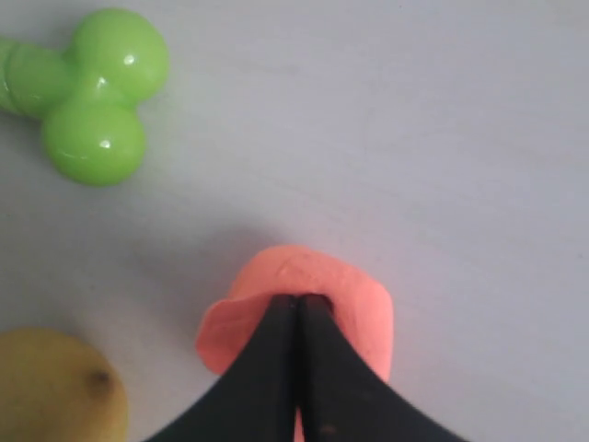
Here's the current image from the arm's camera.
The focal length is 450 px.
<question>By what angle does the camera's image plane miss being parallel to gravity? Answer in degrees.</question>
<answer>79</answer>
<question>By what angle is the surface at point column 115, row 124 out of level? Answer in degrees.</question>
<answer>49</answer>
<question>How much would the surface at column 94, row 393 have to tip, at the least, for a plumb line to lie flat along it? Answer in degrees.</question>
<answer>13</answer>
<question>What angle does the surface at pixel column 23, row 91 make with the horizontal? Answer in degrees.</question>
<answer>23</answer>
